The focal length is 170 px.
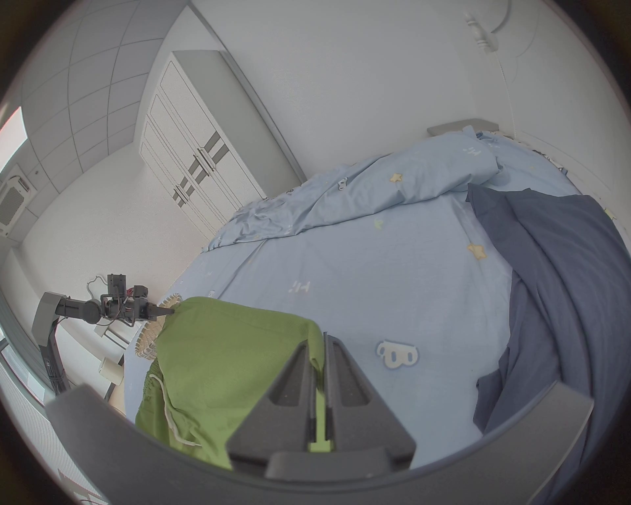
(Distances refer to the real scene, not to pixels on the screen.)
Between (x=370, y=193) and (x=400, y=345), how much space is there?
375 millimetres

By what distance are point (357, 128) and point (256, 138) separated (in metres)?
0.817

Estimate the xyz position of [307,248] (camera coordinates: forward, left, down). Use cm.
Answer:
(45.9, 2.1, -1.2)

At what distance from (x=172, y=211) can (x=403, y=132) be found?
290.7 cm

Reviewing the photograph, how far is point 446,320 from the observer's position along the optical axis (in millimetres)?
170

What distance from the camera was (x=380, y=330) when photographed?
0.209 metres

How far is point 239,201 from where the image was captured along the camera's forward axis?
1.421 m

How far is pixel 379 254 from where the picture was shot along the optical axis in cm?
31.2

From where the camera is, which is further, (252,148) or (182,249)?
(182,249)

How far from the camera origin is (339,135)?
3.949 feet

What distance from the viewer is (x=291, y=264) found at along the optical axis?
1.437 ft

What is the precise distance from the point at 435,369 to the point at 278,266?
16.13 inches

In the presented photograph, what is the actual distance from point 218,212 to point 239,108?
3.413 ft

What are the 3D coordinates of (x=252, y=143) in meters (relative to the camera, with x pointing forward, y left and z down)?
(1.177, 0.497, -0.883)

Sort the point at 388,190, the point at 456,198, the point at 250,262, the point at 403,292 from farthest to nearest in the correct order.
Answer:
1. the point at 250,262
2. the point at 388,190
3. the point at 456,198
4. the point at 403,292

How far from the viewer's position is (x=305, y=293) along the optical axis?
13.15 inches

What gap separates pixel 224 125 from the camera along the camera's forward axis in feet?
3.184

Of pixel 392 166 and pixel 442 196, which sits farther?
pixel 392 166

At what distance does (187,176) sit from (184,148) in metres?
0.324

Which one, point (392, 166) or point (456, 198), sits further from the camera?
point (392, 166)

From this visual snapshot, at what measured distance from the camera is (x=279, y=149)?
4.657 feet

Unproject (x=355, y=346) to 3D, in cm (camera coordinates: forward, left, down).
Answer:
(21.0, -5.5, 12.5)

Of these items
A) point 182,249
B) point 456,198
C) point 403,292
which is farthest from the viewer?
point 182,249
